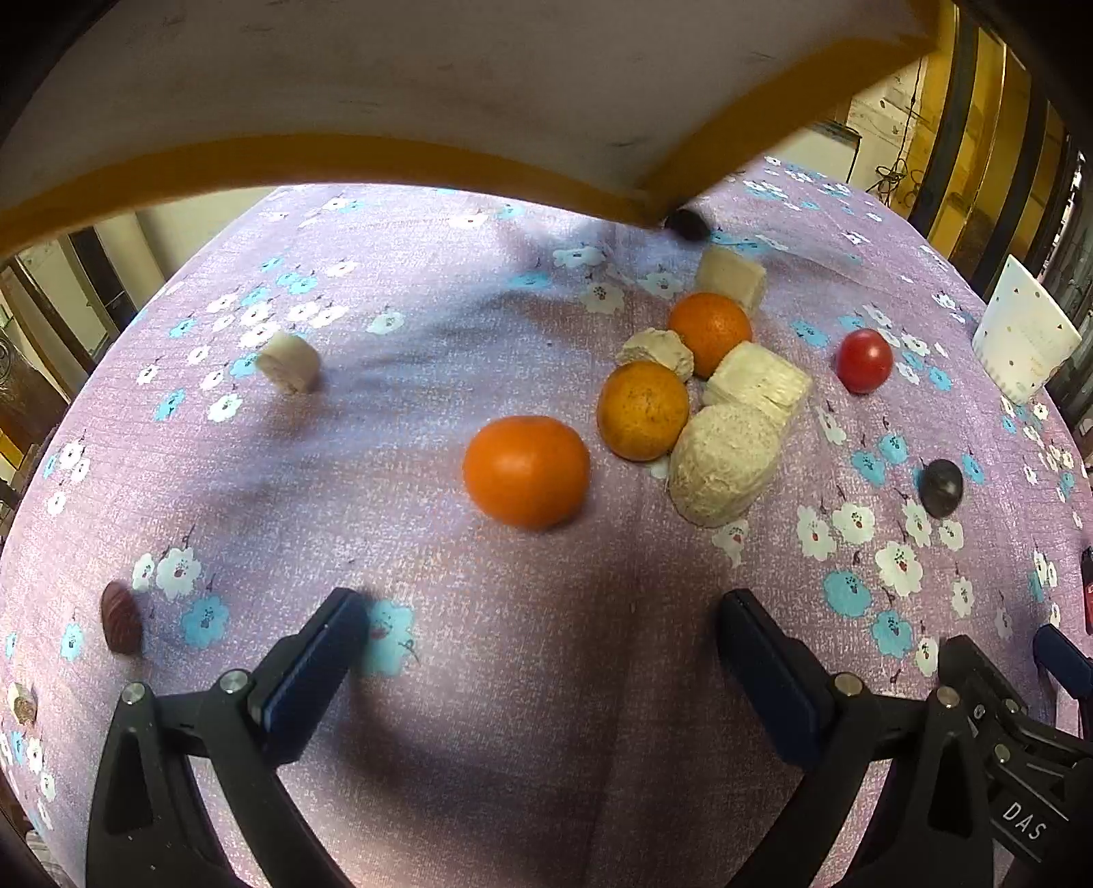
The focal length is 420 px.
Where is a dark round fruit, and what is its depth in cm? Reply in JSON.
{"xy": [684, 223], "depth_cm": 23.9}
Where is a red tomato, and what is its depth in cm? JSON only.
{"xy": [863, 362], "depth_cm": 14.6}
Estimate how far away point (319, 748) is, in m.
0.085
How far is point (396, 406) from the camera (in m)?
0.152
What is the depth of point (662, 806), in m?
0.079
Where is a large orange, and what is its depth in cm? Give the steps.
Position in the image: (525, 466)
Edge pixels: (463, 473), (589, 473)
Apparent span = 589 − 463 = 126 px
Real span ≈ 3.4 cm
Depth = focal length × real span / apparent span = 420 × 3.4 / 126 = 11.3 cm
